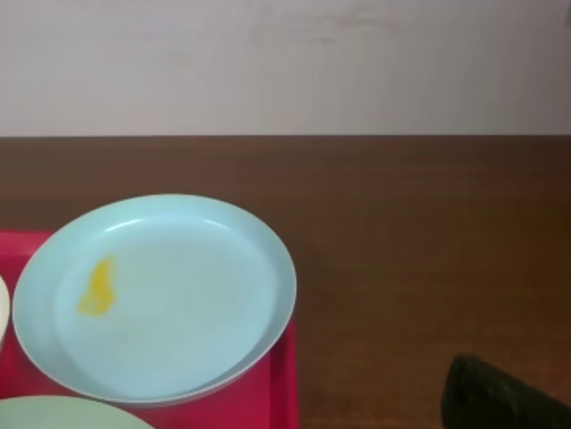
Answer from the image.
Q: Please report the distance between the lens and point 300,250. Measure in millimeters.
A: 426 mm from the camera.
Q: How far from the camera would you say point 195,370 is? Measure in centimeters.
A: Around 30.5 cm.
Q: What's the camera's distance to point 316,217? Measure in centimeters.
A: Estimated at 47.0 cm.
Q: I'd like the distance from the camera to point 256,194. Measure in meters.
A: Around 0.502 m.
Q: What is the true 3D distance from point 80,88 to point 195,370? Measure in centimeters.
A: About 41.4 cm, straight-line.
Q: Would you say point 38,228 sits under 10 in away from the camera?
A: no
